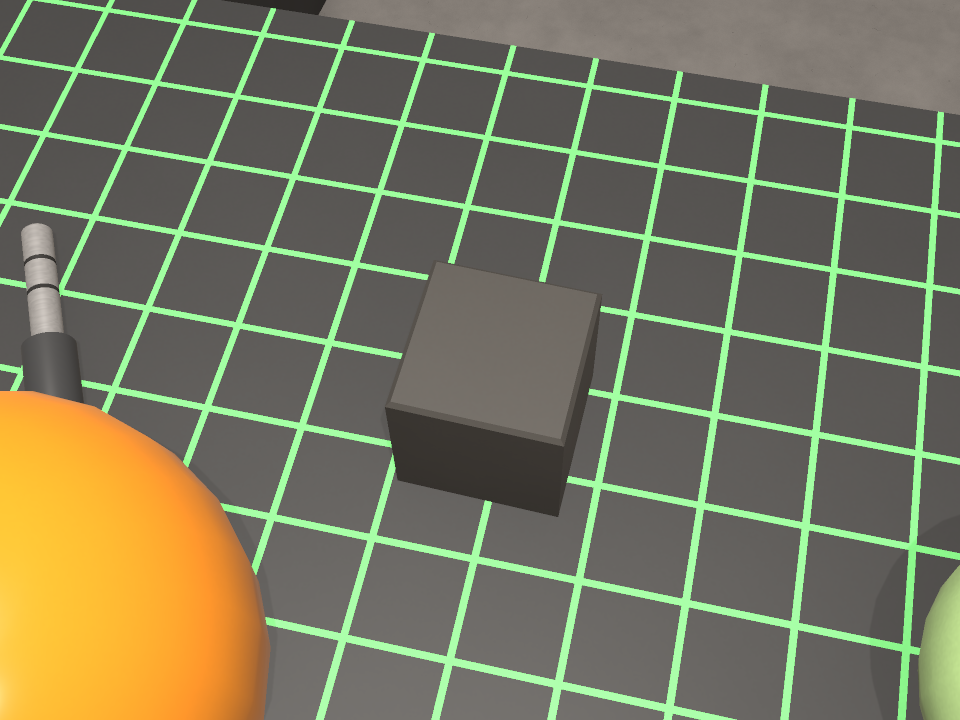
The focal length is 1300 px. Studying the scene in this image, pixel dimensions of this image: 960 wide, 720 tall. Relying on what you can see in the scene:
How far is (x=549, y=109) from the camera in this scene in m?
0.296

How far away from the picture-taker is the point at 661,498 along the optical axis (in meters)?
0.247

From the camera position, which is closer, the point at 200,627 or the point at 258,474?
the point at 200,627

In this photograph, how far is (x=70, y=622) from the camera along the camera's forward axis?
162 millimetres

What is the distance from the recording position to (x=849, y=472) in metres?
0.249

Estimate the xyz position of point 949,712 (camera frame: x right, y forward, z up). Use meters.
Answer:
(0.070, 0.192, -0.052)

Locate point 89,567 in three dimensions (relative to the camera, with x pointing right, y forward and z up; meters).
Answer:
(-0.050, 0.166, -0.027)

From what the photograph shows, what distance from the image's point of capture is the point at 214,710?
0.175 metres

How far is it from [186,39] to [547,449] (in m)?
0.151

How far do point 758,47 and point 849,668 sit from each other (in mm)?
1270

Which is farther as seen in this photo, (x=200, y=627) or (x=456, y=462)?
(x=456, y=462)

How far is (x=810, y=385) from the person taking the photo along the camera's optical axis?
0.848 ft

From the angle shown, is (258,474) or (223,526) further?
(258,474)

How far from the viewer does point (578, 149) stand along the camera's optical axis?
0.951 feet

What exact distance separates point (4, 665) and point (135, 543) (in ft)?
0.075

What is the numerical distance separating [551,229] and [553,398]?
0.218 ft

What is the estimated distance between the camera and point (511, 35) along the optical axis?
56.25 inches
